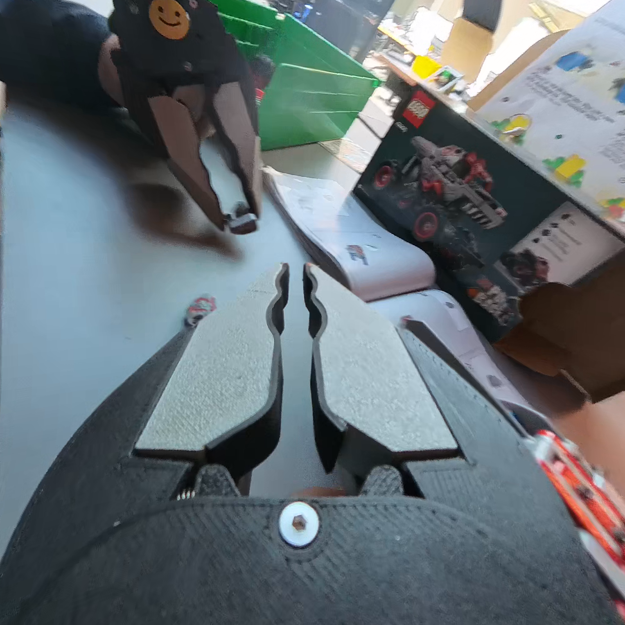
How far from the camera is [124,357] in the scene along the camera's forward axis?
175 mm

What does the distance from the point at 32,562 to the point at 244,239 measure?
25.5 centimetres

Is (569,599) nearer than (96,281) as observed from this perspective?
Yes

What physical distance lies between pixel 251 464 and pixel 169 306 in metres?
0.16

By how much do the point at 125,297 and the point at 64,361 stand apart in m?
0.05

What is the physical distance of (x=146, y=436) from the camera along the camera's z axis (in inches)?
2.59

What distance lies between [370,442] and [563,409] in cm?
36.0

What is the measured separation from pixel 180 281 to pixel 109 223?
0.223ft

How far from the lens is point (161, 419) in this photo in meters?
0.07

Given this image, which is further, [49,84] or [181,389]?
[49,84]

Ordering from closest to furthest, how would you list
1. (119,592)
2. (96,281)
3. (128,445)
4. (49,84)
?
(119,592) < (128,445) < (96,281) < (49,84)

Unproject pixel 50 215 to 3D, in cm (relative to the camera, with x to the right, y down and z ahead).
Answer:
(-17.5, -6.5, 20.8)

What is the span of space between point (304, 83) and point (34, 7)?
24.1cm

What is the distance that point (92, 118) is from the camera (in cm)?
29.1

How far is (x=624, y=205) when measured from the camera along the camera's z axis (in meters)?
0.38

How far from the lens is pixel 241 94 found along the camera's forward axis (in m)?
0.24

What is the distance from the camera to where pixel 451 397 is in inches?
3.07

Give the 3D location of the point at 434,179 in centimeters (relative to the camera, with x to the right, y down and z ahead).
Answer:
(13.1, -14.6, 35.9)

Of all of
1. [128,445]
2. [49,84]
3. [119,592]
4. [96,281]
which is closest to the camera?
[119,592]

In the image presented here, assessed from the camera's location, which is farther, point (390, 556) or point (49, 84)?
point (49, 84)

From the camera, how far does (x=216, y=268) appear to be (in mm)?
246

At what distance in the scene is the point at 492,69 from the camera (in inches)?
174.34

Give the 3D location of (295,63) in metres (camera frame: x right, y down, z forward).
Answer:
(-0.032, -0.436, 0.552)
